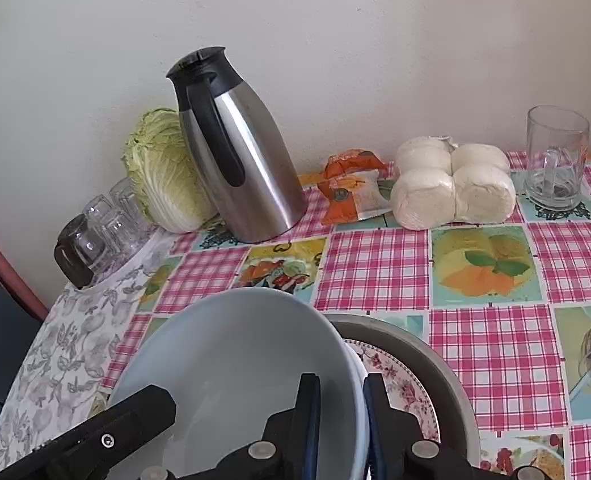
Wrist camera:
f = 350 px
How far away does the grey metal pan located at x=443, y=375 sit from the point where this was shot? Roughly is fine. 8 inches
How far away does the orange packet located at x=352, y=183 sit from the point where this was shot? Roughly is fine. 18 inches
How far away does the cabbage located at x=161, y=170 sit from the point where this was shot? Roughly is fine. 19 inches
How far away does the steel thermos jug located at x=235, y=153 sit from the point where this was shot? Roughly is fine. 15 inches
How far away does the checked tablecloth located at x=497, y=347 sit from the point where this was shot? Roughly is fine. 10 inches
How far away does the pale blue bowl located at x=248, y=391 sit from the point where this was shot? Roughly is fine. 5 inches
